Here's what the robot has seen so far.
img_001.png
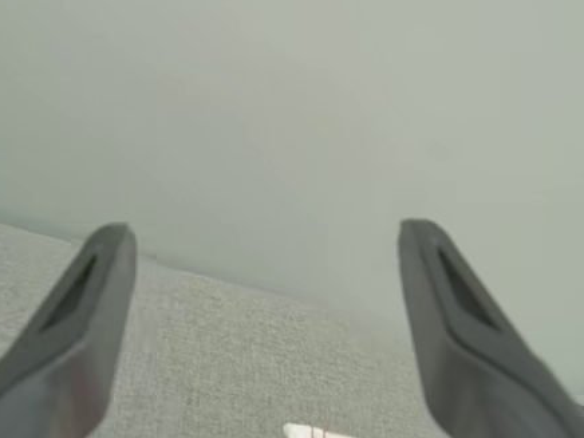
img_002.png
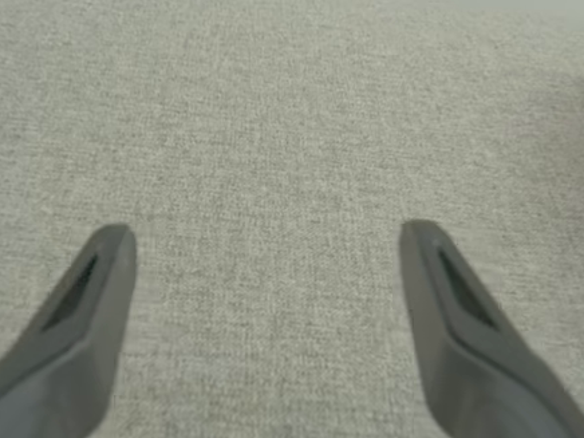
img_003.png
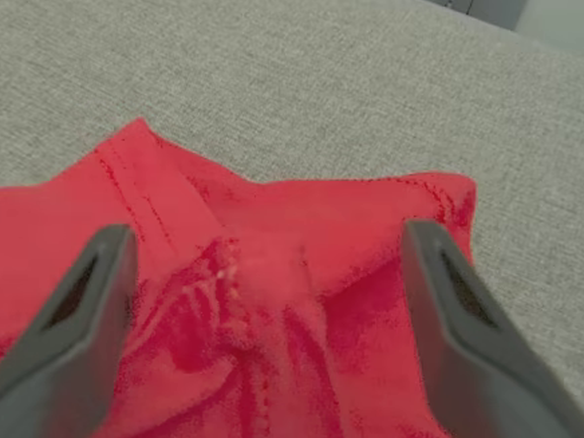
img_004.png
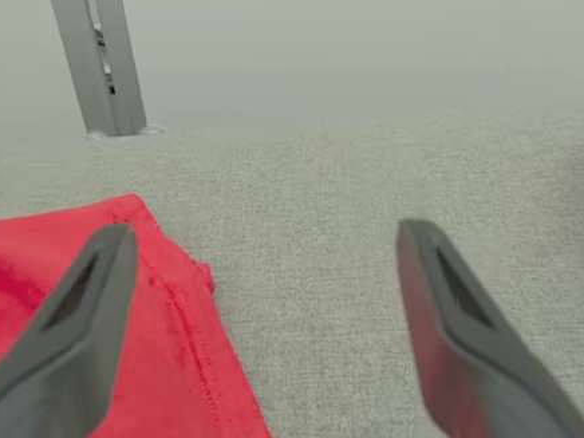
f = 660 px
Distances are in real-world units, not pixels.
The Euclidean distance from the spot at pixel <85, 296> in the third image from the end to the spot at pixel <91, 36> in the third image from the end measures 17.6 centimetres.
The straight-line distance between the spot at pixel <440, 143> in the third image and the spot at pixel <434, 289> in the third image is 14.4 centimetres.
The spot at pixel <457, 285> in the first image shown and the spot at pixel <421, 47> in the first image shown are 49.9 centimetres apart.
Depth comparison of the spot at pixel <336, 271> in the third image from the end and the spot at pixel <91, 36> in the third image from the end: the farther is the spot at pixel <91, 36> in the third image from the end.
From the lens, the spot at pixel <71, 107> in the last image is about 77.2 centimetres away.
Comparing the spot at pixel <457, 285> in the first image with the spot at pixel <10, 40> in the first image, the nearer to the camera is the spot at pixel <457, 285> in the first image.
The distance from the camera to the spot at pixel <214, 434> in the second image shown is 13.5 centimetres.
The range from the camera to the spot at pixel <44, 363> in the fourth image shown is 7.8 centimetres.
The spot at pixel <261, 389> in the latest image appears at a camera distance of 25.6 centimetres.
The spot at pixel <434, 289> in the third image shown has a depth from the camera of 9.4 centimetres.
